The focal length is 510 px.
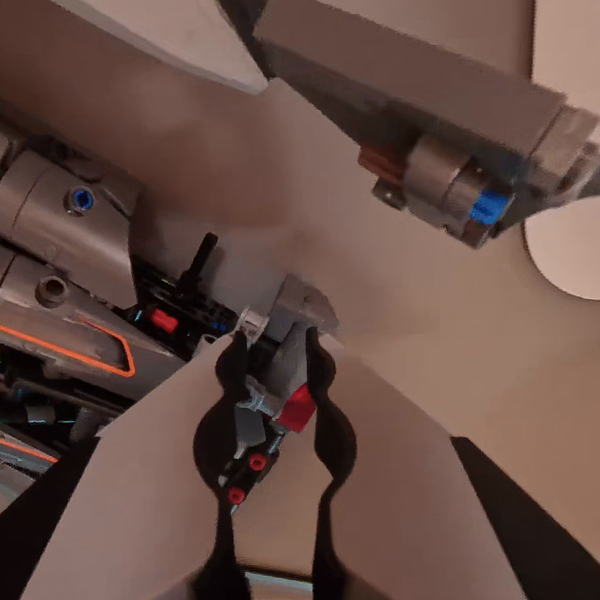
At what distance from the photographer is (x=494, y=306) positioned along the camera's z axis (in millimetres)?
189

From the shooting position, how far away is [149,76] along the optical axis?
178 mm

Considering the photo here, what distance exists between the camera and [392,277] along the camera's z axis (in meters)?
0.189

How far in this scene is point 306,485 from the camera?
0.212 metres

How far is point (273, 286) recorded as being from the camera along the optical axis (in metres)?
0.192

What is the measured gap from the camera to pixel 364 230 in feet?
0.609

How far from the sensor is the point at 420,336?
0.635 feet
